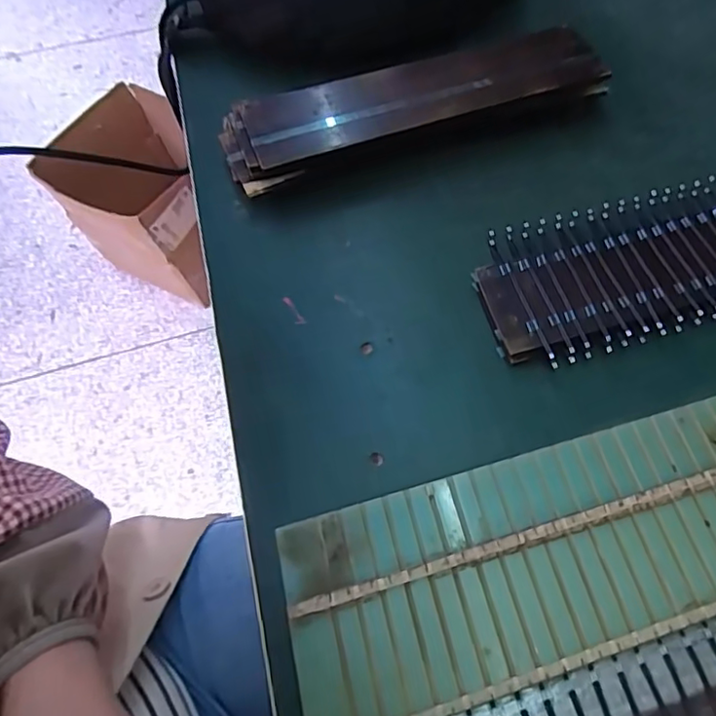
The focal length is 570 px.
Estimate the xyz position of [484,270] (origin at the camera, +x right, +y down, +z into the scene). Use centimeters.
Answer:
(8.2, -5.6, 35.1)

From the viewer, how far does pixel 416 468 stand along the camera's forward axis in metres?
0.31

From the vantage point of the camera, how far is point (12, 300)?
1.26 m

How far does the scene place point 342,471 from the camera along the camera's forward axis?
31.7 centimetres

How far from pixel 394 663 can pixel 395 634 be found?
12mm

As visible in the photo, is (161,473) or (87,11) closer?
(161,473)

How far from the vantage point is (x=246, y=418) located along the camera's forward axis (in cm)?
33.6

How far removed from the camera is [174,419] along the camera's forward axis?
1151mm

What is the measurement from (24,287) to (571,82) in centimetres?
121.9

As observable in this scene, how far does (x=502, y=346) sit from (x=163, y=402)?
0.95m

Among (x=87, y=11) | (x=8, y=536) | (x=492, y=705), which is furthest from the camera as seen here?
(x=87, y=11)

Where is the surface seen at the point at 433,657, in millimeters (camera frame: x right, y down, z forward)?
(37, 138, 268)

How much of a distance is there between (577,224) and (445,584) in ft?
0.81

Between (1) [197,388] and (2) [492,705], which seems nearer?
(2) [492,705]

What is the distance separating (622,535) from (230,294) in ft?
0.88

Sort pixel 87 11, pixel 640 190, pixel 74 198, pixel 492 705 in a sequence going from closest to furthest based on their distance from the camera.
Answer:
pixel 492 705, pixel 640 190, pixel 74 198, pixel 87 11

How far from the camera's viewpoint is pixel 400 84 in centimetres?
40.1

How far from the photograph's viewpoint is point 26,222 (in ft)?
4.39

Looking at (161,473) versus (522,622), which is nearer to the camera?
(522,622)

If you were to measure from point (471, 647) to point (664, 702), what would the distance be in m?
0.09

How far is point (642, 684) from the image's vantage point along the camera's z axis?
9.98 inches

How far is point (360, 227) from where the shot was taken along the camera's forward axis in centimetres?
38.5

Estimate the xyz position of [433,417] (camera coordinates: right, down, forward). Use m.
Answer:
(0.046, 0.034, 0.327)
